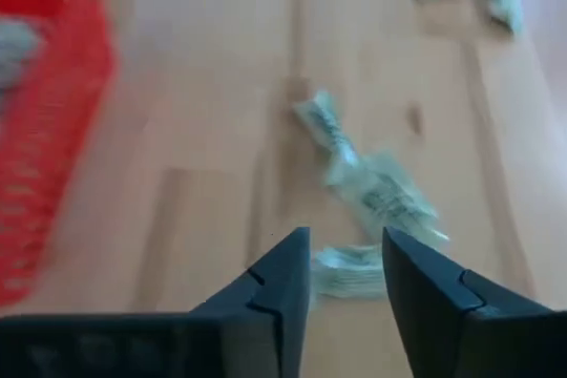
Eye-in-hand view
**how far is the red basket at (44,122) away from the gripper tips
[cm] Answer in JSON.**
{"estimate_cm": 11.9}

